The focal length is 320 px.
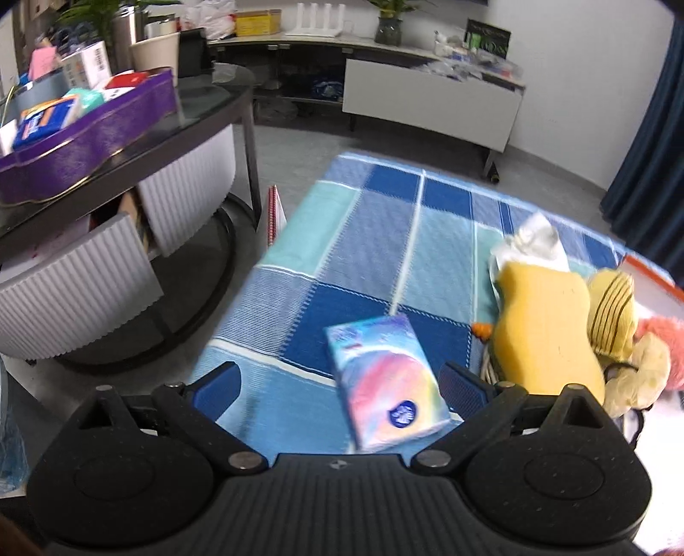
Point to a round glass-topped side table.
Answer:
[205,107]

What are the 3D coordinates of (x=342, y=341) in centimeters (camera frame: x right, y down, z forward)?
(0.0, 2.8, 18.2)

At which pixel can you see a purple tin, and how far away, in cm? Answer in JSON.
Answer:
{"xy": [85, 146], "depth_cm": 20.5}

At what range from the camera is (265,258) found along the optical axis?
252 mm

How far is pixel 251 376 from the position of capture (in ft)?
0.61

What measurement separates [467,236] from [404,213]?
6.7cm

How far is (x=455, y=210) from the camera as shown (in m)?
0.32

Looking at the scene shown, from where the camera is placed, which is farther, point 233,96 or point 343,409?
point 233,96

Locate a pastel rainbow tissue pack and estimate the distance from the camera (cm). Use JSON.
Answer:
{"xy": [384, 385], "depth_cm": 16.5}

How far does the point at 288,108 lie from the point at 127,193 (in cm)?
116.9

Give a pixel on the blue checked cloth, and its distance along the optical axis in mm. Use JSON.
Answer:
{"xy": [363, 240], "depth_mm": 275}

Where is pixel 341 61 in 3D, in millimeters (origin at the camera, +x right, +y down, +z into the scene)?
(-1, -902, 1007)

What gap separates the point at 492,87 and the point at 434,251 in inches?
36.28

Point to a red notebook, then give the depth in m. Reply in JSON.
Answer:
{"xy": [275, 210], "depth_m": 0.615}

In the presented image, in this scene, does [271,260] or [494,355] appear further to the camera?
[271,260]

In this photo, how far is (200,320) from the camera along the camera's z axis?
0.64 meters

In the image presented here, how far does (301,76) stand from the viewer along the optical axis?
1.11m

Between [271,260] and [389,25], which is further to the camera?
[389,25]

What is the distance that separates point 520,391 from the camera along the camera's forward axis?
90mm

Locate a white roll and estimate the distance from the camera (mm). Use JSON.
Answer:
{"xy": [534, 240], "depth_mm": 234}

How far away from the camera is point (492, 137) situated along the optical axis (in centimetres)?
94.4

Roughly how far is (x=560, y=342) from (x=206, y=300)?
68.2 cm

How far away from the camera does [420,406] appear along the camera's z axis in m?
0.16
